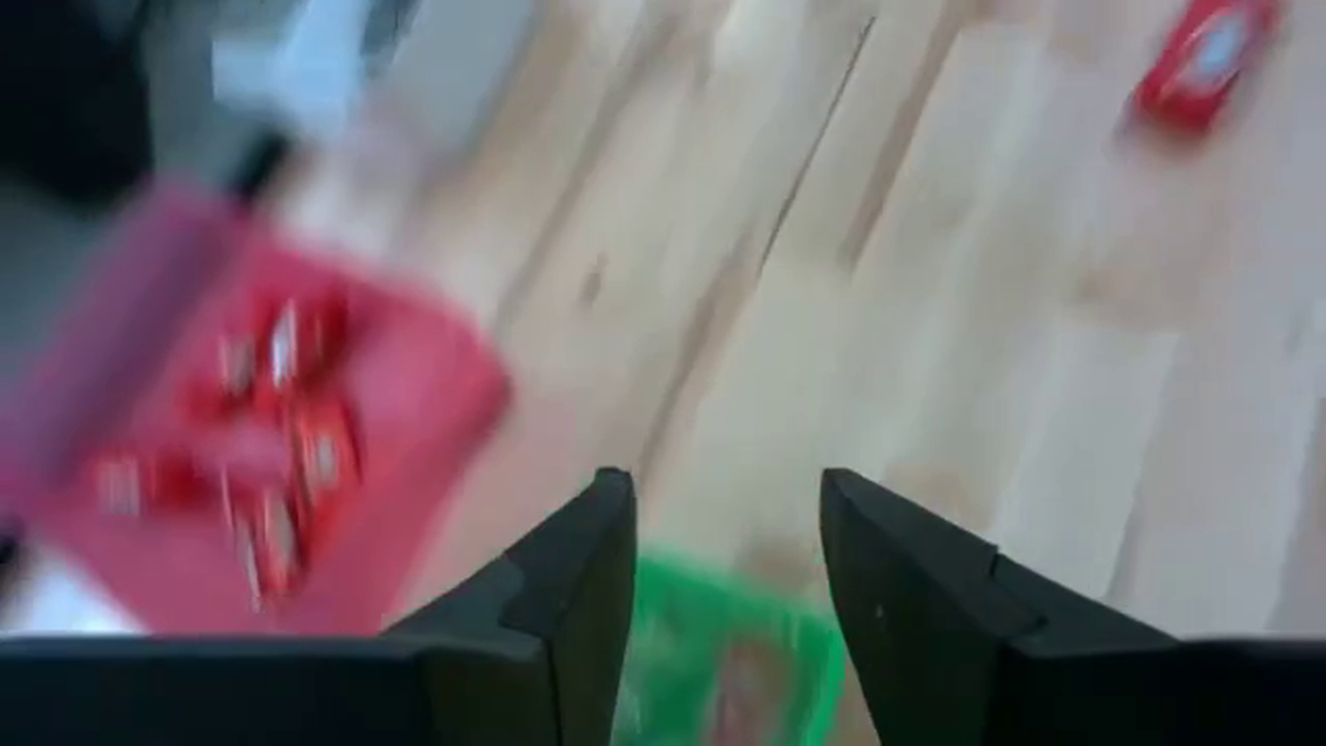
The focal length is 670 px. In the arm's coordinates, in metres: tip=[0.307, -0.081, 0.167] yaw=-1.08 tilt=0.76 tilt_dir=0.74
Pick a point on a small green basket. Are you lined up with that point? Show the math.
Small green basket: pixel (701, 610)
Going straight down, the gripper lands at: (796, 587)
Offset right in the image ~ -0.033 m
Offset up in the image ~ -0.009 m
Image right, in the arm's axes = (cos(yaw), sin(yaw)) = (cos(-1.08), sin(-1.08)) = (0.471, -0.882)
Image up, in the arm's axes = (-sin(yaw), cos(yaw)) = (0.882, 0.471)
Move = offset right * image right + offset up * image up = -0.033 * (0.471, -0.882) + (-0.009) * (0.882, 0.471) = (-0.023, 0.025) m
New position = tip + move = (0.307, -0.081) + (-0.023, 0.025) = (0.284, -0.056) m
Distance to move = sqrt((-0.023)**2 + 0.025**2) = 0.034 m
Lined up (within 0.02 m)? 0.034 >= 0.02, so no
